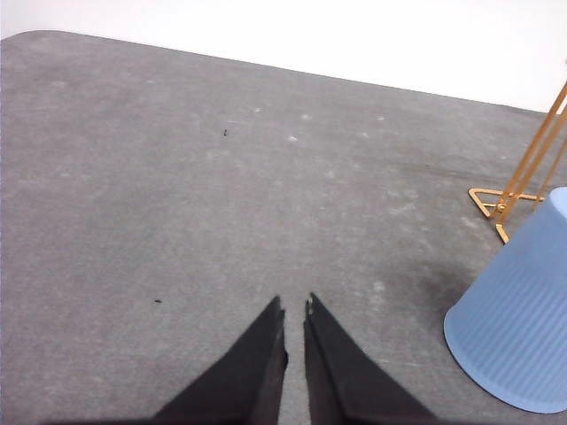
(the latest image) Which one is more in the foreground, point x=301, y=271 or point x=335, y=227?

point x=301, y=271

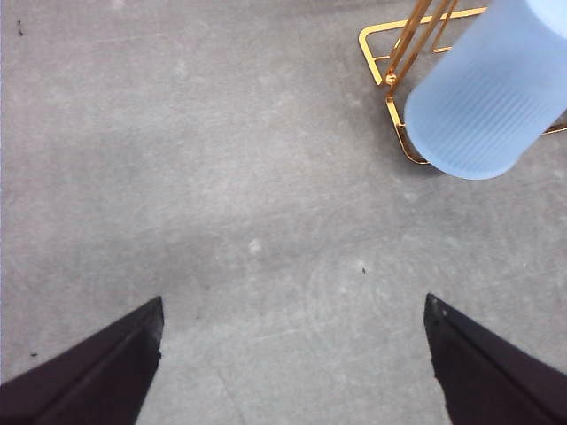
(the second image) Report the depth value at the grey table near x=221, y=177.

11.8 inches

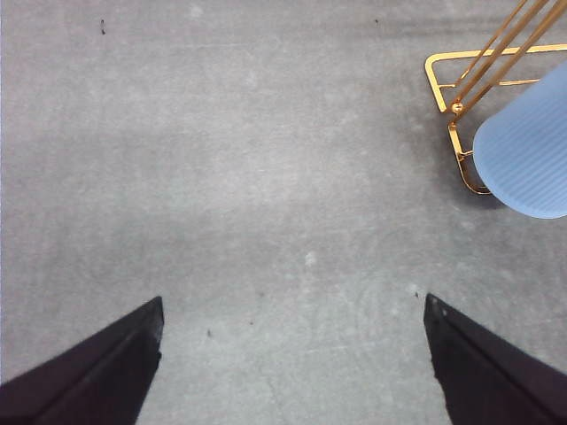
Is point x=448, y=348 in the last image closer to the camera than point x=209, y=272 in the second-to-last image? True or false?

true

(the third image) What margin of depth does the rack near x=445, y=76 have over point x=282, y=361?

3.5 inches

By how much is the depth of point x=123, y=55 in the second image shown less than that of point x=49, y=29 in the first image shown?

13.1 inches

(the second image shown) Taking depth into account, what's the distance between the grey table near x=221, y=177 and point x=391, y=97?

6.0 inches

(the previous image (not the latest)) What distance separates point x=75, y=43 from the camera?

12.7 inches

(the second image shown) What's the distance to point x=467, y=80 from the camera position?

8.8 inches

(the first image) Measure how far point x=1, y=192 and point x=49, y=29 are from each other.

19.0 inches

